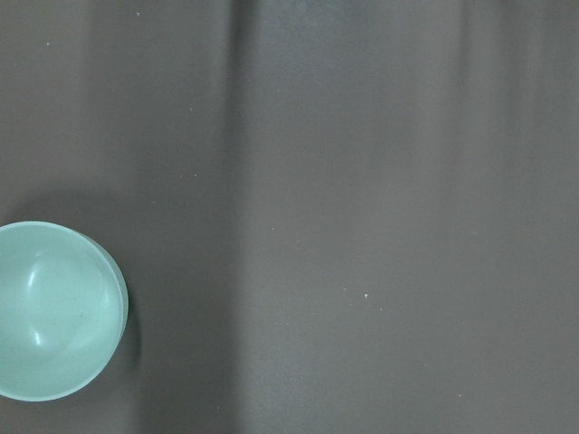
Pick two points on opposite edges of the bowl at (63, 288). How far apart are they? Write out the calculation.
Physical size ≈ 12.8 cm
Edge pixels: (64, 227), (64, 396)
Size in pixels = 396 − 227 = 169 px
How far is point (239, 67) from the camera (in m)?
0.364
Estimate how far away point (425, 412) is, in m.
0.369
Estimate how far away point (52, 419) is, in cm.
36.8
